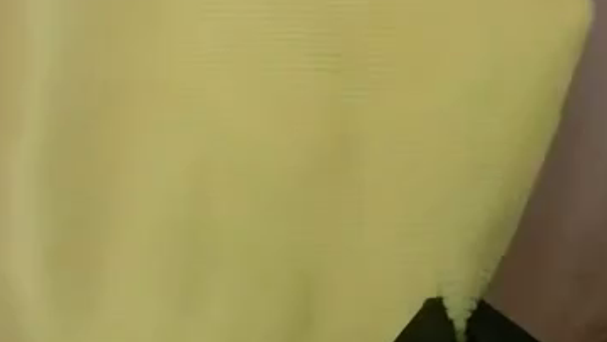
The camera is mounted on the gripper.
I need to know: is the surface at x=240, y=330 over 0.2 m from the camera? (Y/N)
N.
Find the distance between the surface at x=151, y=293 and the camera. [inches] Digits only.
6.3
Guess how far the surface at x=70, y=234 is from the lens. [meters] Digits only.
0.168
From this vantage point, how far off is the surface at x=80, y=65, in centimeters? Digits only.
17.4
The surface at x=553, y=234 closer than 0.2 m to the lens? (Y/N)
Y.
